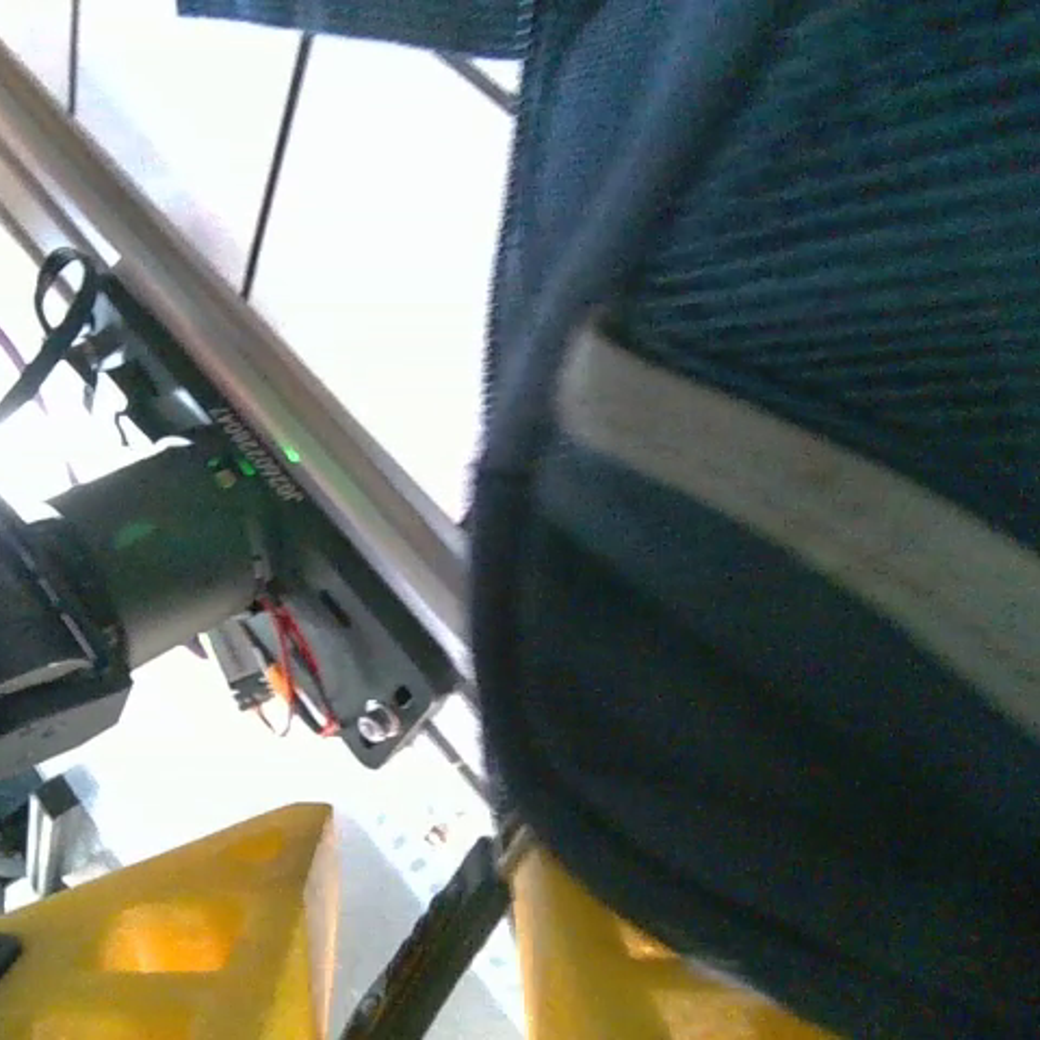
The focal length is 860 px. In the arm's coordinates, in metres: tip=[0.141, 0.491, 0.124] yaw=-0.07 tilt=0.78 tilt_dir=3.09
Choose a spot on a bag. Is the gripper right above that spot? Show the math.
Bag: at (794, 326)
Spot straight below the gripper: (823, 516)
Gap right in the image ~ 0.015 m (measured in the arm's xy plane; from this camera angle, the point appears left of the landing spot)
Gap up in the image ~ 0.052 m
Image right, in the arm's axes = (cos(yaw), sin(yaw)) = (cos(-0.07), sin(-0.07)) = (0.998, -0.070)
Image up, in the arm's axes = (-sin(yaw), cos(yaw)) = (0.070, 0.998)
Move = gap right * image right + gap up * image up = 0.015 * (0.998, -0.070) + 0.052 * (0.070, 0.998) = (0.019, 0.051) m
Target = tip + move = (0.141, 0.491) + (0.019, 0.051) = (0.160, 0.542) m
Length of the move = sqrt(0.019**2 + 0.051**2) = 0.054 m
Lined up (within 0.02 m)? 0.054 >= 0.02, so no
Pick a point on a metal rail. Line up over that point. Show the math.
Metal rail: at (291, 406)
Spot straight below the gripper: (823, 516)
Gap right in the image ~ -0.158 m
Gap up in the image ~ -0.014 m (measured in the arm's xy plane; from this camera angle, the point appears above the landing spot)
Image right, in the arm's axes = (cos(yaw), sin(yaw)) = (cos(-0.07), sin(-0.07)) = (0.998, -0.070)
Image up, in the arm's axes = (-sin(yaw), cos(yaw)) = (0.070, 0.998)
Move = gap right * image right + gap up * image up = -0.158 * (0.998, -0.070) + (-0.014) * (0.070, 0.998) = (-0.159, -0.003) m
Target = tip + move = (0.141, 0.491) + (-0.159, -0.003) = (-0.018, 0.488) m
Length of the move = sqrt((-0.159)**2 + (-0.003)**2) = 0.159 m
Already lined up (within 0.02 m)? 0.159 >= 0.02, so no
